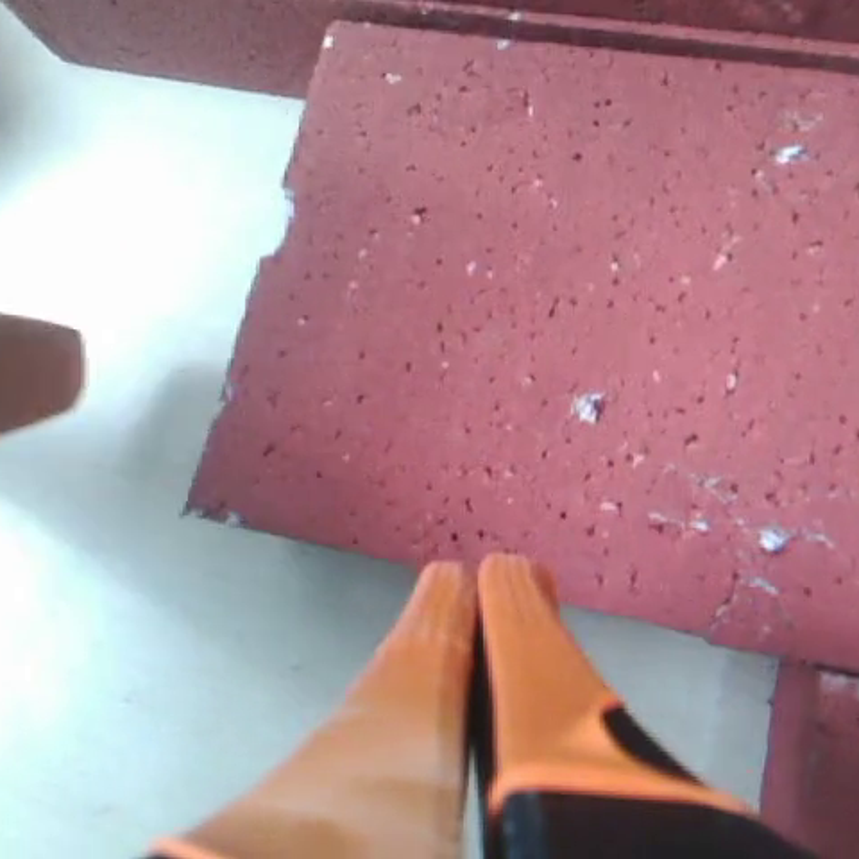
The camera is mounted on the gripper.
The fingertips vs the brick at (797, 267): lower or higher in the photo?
lower
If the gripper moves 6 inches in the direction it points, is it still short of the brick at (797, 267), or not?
nope
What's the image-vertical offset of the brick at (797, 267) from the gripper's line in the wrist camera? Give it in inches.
up by 1.3
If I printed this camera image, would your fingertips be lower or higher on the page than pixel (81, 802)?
higher
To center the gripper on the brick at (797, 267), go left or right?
right
